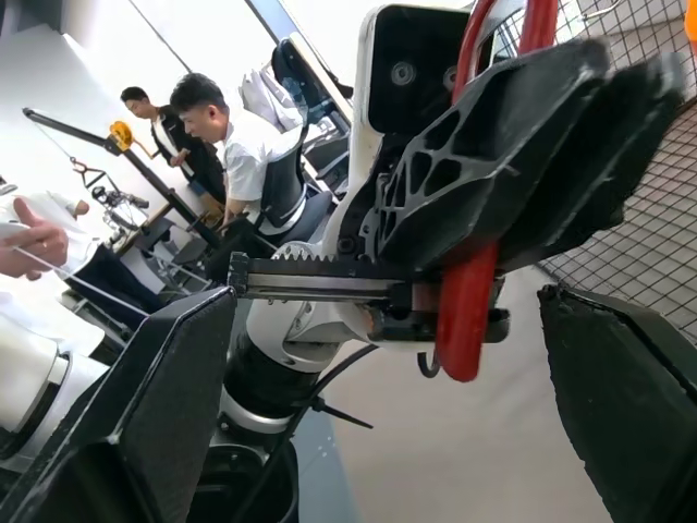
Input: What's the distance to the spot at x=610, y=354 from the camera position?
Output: 7.2 cm.
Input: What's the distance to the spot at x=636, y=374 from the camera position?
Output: 6.6 cm.
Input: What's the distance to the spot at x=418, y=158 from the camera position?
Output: 8.3 cm.
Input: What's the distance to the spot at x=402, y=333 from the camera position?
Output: 10.5 cm.
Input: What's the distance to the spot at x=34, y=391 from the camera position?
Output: 23.9 cm.
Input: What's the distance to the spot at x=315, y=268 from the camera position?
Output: 10.9 cm.
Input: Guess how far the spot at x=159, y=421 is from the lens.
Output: 6.3 cm.
